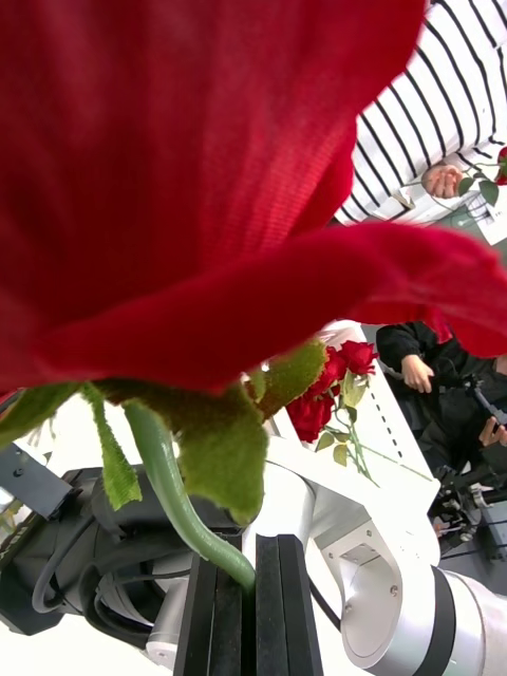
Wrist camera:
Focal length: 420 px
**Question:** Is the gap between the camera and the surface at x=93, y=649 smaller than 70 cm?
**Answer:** yes

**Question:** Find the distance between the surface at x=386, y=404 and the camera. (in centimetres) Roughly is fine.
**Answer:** 83 cm

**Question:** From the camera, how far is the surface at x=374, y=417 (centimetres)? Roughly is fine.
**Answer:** 84 cm

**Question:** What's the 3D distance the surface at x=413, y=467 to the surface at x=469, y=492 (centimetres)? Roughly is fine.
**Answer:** 31 cm

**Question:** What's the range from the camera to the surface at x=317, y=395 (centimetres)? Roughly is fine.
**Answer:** 69 cm

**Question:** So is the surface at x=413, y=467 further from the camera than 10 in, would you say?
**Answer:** yes

